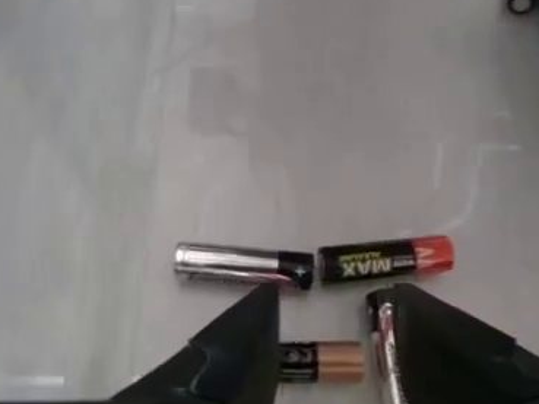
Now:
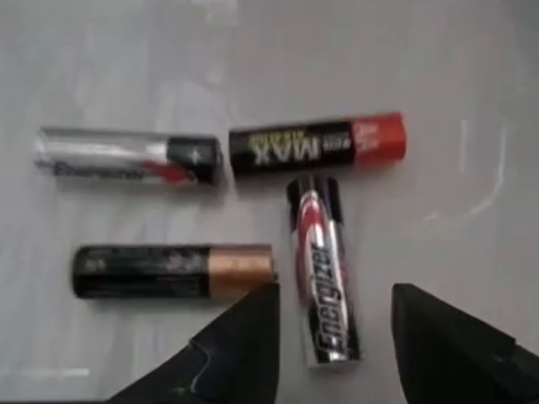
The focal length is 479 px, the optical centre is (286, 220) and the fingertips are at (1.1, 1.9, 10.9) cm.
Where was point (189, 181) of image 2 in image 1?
[293, 289]
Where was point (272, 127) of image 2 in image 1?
[353, 247]
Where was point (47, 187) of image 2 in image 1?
[180, 286]
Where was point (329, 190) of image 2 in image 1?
[400, 300]
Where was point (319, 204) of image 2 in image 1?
[393, 312]
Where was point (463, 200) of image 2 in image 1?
[494, 306]
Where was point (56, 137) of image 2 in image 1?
[192, 251]
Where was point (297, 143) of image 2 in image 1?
[374, 261]
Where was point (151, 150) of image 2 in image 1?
[265, 264]
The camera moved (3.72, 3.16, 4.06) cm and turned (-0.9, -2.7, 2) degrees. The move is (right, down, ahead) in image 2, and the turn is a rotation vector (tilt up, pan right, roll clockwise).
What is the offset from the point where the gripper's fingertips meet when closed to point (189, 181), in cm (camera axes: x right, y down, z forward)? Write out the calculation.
In image 1: (293, 289)
Lens distortion: small
Without the rotation = (293, 289) rotated by (0.9, 2.7, -2) degrees = (318, 281)
Disparity in x = 318 − 189 = 129 px
Pixels from centre = 318 − 286 = 32 px
Depth = (focal length × move right − pixels from centre × move ahead) ÷ disparity = (479 × 3.72 − 32 × 4.06) ÷ 129 = (1781.88 − 129.92) ÷ 129 = 1651.96 ÷ 129 = 12.8 cm
Right of the camera = (x − centre x) × depth ÷ focal length = (189 − 286) × 12.8 ÷ 479 = -2.6 cm
Down from the camera = (y − centre y) × depth ÷ focal length = (181 − 220) × 12.8 ÷ 479 = -1.0 cm
Offset = (right, down, depth) − fingertips = (-2.6, -1.0, 12.8) − (1.1, 1.9, 10.9) = (-3.7, -2.9, 1.9) cm
Would closing now pinch that exact spot? no
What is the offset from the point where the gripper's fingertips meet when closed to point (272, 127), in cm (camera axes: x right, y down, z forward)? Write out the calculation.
In image 1: (353, 247)
Lens distortion: small
Without the rotation = (353, 247) rotated by (0.9, 2.7, -2) degrees = (377, 237)
Disparity in y = 237 − 127 = 110 px
Pixels from centre = 237 − 220 = 17 px
Depth = (focal length × move down − pixels from centre × move ahead) ÷ disparity = (479 × 3.16 − 17 × 4.06) ÷ 110 = (1513.64 − 69.02) ÷ 110 = 1444.62 ÷ 110 = 13.1 cm
Right of the camera = (x − centre x) × depth ÷ focal length = (272 − 286) × 13.1 ÷ 479 = -0.4 cm
Down from the camera = (y − centre y) × depth ÷ focal length = (127 − 220) × 13.1 ÷ 479 = -2.5 cm
Offset = (right, down, depth) − fingertips = (-0.4, -2.5, 13.1) − (1.1, 1.9, 10.9) = (-1.5, -4.4, 2.2) cm
Would closing now pinch that exact spot? no
